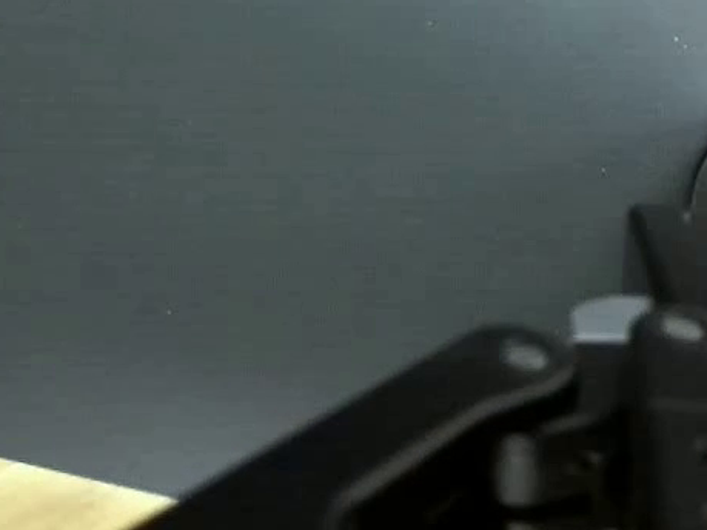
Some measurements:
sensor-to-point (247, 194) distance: 49.3 centimeters
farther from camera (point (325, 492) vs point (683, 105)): Point (683, 105)
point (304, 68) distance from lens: 47.0 centimeters
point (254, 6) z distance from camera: 46.1 centimeters
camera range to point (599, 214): 48.8 centimeters
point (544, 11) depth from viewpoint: 45.5 centimeters
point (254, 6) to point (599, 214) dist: 17.2 centimeters
